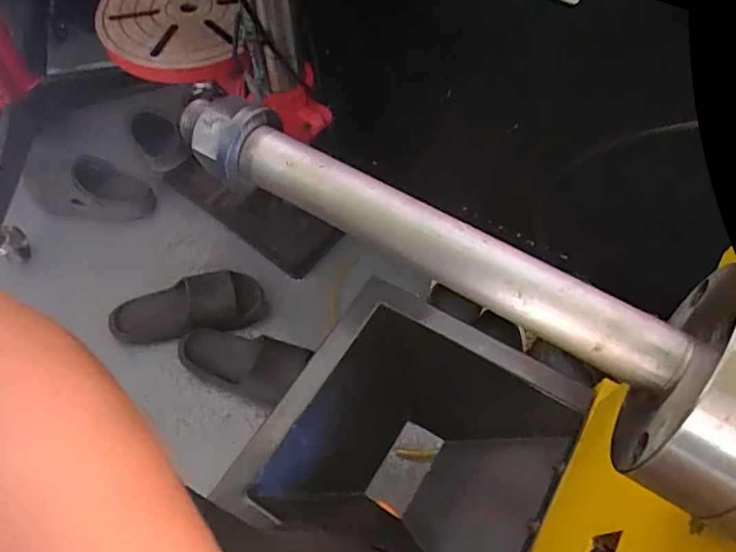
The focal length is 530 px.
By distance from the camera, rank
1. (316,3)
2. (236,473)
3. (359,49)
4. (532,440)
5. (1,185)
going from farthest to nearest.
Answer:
(1,185) → (359,49) → (316,3) → (532,440) → (236,473)

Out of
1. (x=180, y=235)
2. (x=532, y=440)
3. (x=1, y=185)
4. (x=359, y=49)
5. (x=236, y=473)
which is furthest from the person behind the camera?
(x=1, y=185)

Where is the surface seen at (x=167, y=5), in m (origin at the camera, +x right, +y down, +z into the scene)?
(-0.313, -0.422, 0.827)

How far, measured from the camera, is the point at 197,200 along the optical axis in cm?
106.1

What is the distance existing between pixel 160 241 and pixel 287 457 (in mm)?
727

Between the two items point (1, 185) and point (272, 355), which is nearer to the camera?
point (272, 355)

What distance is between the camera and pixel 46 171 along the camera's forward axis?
3.798ft

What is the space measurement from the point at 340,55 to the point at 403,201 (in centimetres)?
64.4

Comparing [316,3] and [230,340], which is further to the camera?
[230,340]

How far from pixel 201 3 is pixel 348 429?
0.692 meters

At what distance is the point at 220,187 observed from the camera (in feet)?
3.274

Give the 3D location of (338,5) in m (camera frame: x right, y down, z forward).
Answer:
(-0.040, -0.362, 0.709)

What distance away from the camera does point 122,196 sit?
111.5 cm

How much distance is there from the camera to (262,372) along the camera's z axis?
0.898 meters

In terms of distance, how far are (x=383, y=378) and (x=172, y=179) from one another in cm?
69.4

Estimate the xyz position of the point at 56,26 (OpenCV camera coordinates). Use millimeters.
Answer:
(-805, -645, 1373)

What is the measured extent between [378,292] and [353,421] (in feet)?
0.499

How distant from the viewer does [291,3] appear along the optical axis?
2.193 feet

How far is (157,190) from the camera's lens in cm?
109.4

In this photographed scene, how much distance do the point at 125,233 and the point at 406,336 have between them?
2.555ft

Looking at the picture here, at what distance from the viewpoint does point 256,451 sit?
0.508 metres

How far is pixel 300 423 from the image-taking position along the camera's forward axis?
1.757 ft
